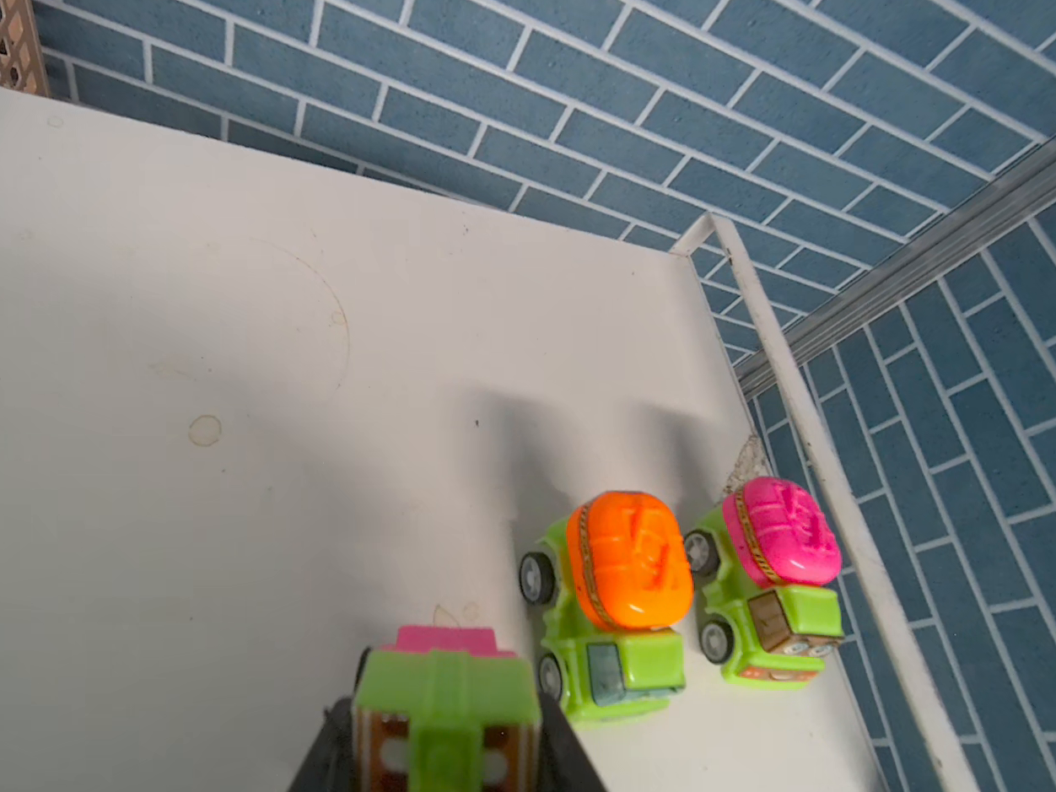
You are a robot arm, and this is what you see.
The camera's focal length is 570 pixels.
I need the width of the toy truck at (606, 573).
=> Maybe 37mm.
